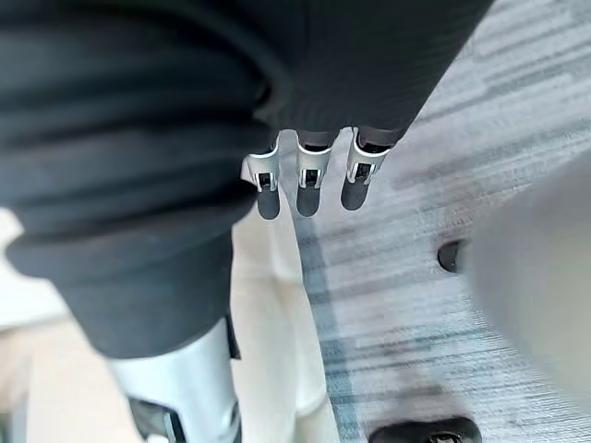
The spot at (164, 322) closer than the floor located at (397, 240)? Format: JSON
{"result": true}

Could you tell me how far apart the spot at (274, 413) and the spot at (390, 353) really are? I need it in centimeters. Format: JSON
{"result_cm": 31.1}

